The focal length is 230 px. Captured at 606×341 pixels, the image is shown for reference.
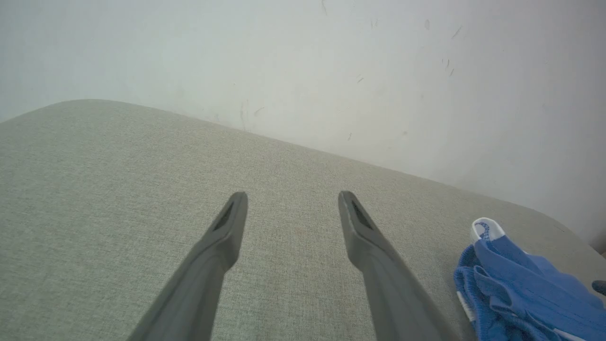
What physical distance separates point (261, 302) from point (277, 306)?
0.039 ft

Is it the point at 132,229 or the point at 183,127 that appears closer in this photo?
the point at 132,229

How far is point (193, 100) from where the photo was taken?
1.764 feet

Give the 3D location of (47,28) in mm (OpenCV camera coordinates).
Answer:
(-545, -288, 460)

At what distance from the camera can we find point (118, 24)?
17.96 inches

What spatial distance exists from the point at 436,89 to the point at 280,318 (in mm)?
538

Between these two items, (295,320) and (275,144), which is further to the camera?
(275,144)

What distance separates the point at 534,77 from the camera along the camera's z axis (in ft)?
1.60

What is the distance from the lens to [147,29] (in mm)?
459

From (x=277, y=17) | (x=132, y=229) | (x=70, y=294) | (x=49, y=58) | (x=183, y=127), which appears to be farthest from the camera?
(x=49, y=58)

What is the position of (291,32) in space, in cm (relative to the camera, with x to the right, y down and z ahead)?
(-2.0, -25.7, 45.7)

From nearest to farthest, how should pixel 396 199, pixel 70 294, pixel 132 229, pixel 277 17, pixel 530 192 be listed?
pixel 70 294
pixel 132 229
pixel 396 199
pixel 277 17
pixel 530 192

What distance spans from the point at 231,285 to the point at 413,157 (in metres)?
0.56

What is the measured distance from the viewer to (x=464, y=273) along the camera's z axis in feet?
0.67

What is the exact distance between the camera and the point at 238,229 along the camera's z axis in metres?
0.09

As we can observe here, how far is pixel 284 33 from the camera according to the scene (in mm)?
458

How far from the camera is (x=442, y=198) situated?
37.8 cm

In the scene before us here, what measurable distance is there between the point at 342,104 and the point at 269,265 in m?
0.42

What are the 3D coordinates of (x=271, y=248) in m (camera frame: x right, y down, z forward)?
(-0.027, 0.075, 0.206)

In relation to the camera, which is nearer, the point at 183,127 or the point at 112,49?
the point at 183,127

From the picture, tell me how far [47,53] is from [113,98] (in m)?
0.16

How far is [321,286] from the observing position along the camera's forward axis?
188 millimetres

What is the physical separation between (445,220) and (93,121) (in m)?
0.51
